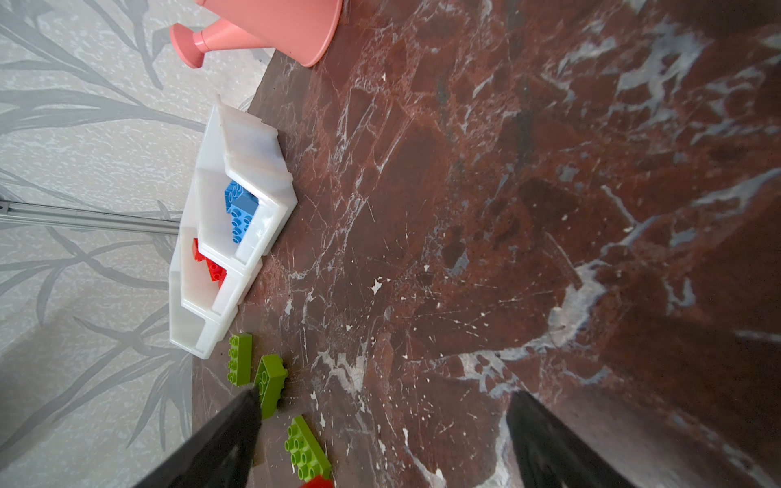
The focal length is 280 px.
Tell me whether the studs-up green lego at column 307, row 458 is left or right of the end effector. left
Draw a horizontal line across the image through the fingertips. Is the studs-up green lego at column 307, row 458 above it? no
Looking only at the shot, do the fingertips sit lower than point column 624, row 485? no
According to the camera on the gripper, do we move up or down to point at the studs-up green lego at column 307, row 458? down
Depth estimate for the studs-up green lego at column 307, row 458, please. roughly 25.3 cm
